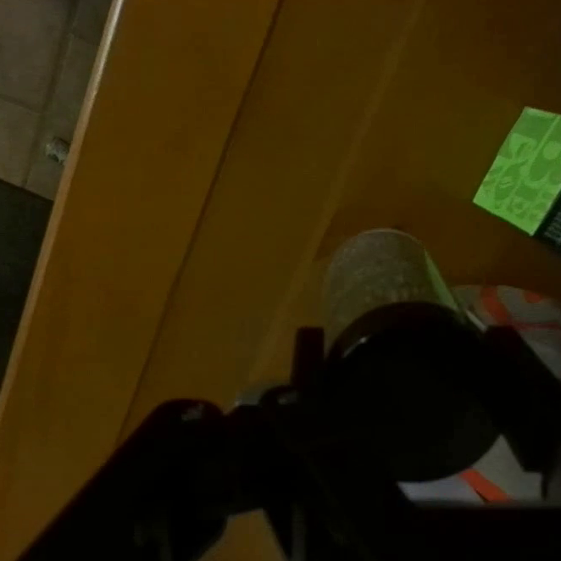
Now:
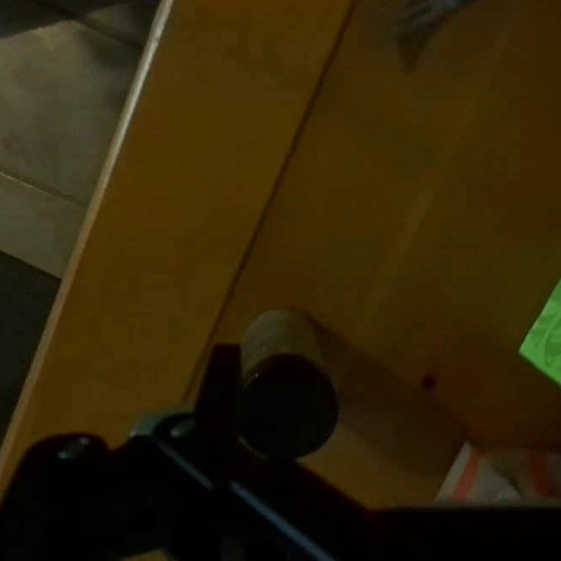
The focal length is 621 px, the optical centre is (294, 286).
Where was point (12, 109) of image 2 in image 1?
out of view
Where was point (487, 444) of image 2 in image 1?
[450, 281]
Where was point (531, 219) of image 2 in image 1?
[482, 81]
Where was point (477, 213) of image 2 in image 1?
[435, 76]
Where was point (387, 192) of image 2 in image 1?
[356, 59]
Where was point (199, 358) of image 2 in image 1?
[194, 221]
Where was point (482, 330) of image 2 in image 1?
[440, 185]
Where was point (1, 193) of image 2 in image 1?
out of view
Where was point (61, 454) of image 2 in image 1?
on the gripper
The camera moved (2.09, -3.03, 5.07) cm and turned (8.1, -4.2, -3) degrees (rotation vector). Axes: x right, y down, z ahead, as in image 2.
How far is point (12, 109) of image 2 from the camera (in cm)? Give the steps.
Match in image 1: out of view, so can't triangulate
Depth ≈ 115.9 cm
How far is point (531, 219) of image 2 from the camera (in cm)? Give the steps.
Match in image 1: (482, 81)
Lens distortion: small
Corrected for the turn = (482, 81) rotated by (-8.1, 4.2, 3) degrees = (534, 182)
Parallax in y = 182 - 219 = -37 px
Pixels from centre = 182 - 286 = -104 px
Depth = (focal length · move down - pixels from centre · move ahead) / parallax = (621 · (-3.03) - (-104) · 5.07) / (-37) = (-1881.63 - (-527.28)) / (-37) = -1354.35 / (-37) = 36.6 cm
